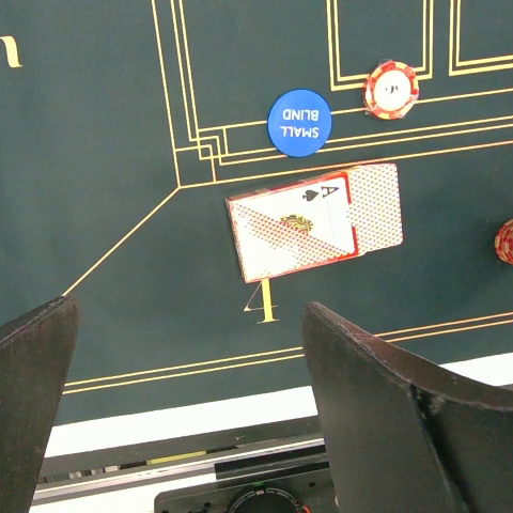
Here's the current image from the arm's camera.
<question>If crop_x is updated from the blue disc's center x to the red-edged chip @ (390, 90)'s center x, does the crop move toward the right or left?</question>
<answer>Right.</answer>
<question>If a tool must reach the blue disc from the side facing the red-edged chip @ (390, 90), is that right or left, from the camera's view?</question>
<answer>Right.</answer>
